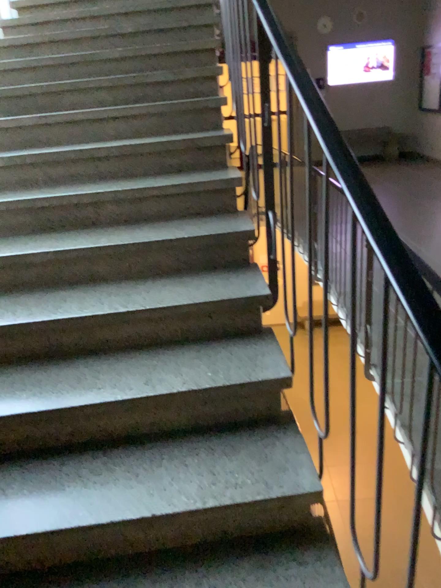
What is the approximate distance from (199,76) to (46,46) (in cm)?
117

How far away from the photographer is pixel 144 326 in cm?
175

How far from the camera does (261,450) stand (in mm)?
1436

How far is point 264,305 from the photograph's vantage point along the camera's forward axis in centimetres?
175

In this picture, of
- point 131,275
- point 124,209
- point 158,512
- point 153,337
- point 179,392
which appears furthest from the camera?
point 124,209

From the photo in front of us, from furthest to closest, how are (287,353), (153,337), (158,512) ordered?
(153,337), (287,353), (158,512)

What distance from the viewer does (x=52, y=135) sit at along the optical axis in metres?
2.58

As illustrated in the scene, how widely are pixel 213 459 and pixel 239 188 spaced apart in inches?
47.1

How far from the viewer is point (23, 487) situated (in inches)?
54.3

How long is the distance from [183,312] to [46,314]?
489 millimetres

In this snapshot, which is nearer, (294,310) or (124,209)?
(294,310)

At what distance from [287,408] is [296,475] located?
27 centimetres

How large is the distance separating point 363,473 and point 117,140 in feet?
6.79

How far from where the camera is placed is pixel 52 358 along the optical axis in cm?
174

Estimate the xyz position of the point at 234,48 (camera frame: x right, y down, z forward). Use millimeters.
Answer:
(67, -1081, 2195)

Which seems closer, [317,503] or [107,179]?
[317,503]

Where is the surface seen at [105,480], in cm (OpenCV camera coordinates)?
(-32, 54, 138)

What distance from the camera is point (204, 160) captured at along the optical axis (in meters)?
2.44

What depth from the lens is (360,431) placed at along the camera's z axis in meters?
1.08

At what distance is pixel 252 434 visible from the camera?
151cm

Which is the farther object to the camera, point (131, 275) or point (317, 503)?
point (131, 275)

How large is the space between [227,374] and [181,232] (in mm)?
694

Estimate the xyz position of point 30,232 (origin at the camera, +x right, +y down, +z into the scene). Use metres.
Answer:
(-0.84, -0.25, 2.15)
